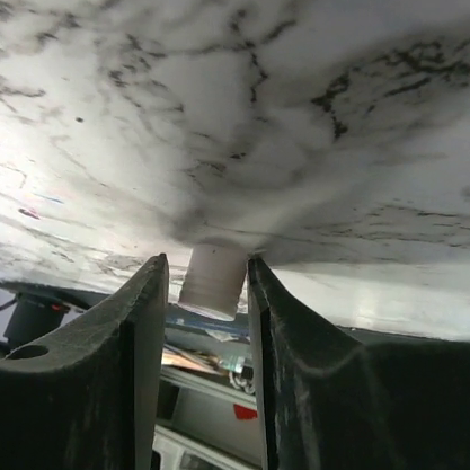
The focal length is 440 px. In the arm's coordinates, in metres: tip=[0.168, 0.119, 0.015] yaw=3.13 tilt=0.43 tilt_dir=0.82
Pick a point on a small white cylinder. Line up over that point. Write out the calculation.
Small white cylinder: pixel (211, 283)
Spot straight below the gripper: (209, 267)
Offset right in the picture ≈ 0.003 m
Offset up in the picture ≈ 0.006 m (measured in the arm's xy plane; from this camera angle, the point appears below the landing spot)
Picture right, in the arm's axes = (cos(yaw), sin(yaw)) = (cos(3.13), sin(3.13)) = (-1.000, 0.012)
Picture up, in the arm's axes = (-sin(yaw), cos(yaw)) = (-0.012, -1.000)
Move = offset right × picture right + offset up × picture up = 0.003 × (-1.000, 0.012) + 0.006 × (-0.012, -1.000) = (-0.003, -0.006) m
Target = tip + move = (0.168, 0.119) + (-0.003, -0.006) = (0.165, 0.113) m
Length of the move = √((-0.003)² + (-0.006)²) = 0.007 m
Lined up before moving (within 0.02 m)? 0.007 < 0.02, so yes
